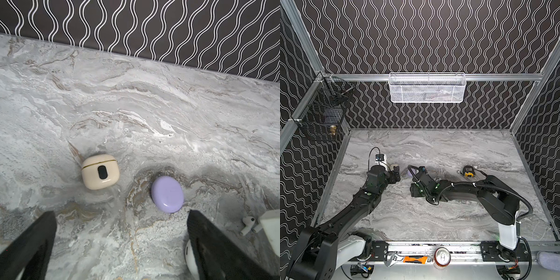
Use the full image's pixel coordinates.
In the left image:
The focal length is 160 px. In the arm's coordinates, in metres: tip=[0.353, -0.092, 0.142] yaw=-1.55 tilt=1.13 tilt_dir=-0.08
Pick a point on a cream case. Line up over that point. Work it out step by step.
Cream case: at (100, 172)
Spot straight below the gripper: (101, 241)
Gap right in the picture ≈ -0.009 m
Gap up in the picture ≈ 0.075 m
Picture right, in the arm's axes = (cos(yaw), sin(yaw)) = (cos(-1.55), sin(-1.55)) = (0.021, -1.000)
Picture up, in the arm's axes = (-sin(yaw), cos(yaw)) = (1.000, 0.021)
Move = gap right · picture right + gap up · picture up = -0.009 · (0.021, -1.000) + 0.075 · (1.000, 0.021) = (0.075, 0.011) m
Target = tip + move = (0.353, -0.092) + (0.075, 0.011) = (0.428, -0.081) m
Length of the move = √(0.075² + 0.011²) = 0.076 m
Already lined up (within 0.02 m)? 0.076 ≥ 0.02, so no
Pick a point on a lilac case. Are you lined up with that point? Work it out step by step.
Lilac case: at (167, 193)
Spot straight below the gripper: (101, 241)
Gap right in the picture ≈ 0.091 m
Gap up in the picture ≈ 0.053 m
Picture right, in the arm's axes = (cos(yaw), sin(yaw)) = (cos(-1.55), sin(-1.55)) = (0.021, -1.000)
Picture up, in the arm's axes = (-sin(yaw), cos(yaw)) = (1.000, 0.021)
Move = gap right · picture right + gap up · picture up = 0.091 · (0.021, -1.000) + 0.053 · (1.000, 0.021) = (0.055, -0.090) m
Target = tip + move = (0.353, -0.092) + (0.055, -0.090) = (0.408, -0.182) m
Length of the move = √(0.055² + (-0.090)²) = 0.105 m
Lined up (within 0.02 m)? 0.105 ≥ 0.02, so no
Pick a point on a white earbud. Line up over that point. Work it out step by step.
White earbud: at (248, 222)
Spot straight below the gripper: (101, 241)
Gap right in the picture ≈ 0.227 m
Gap up in the picture ≈ 0.024 m
Picture right, in the arm's axes = (cos(yaw), sin(yaw)) = (cos(-1.55), sin(-1.55)) = (0.021, -1.000)
Picture up, in the arm's axes = (-sin(yaw), cos(yaw)) = (1.000, 0.021)
Move = gap right · picture right + gap up · picture up = 0.227 · (0.021, -1.000) + 0.024 · (1.000, 0.021) = (0.029, -0.226) m
Target = tip + move = (0.353, -0.092) + (0.029, -0.226) = (0.382, -0.318) m
Length of the move = √(0.029² + (-0.226)²) = 0.228 m
Already lined up (within 0.02 m)? 0.228 ≥ 0.02, so no
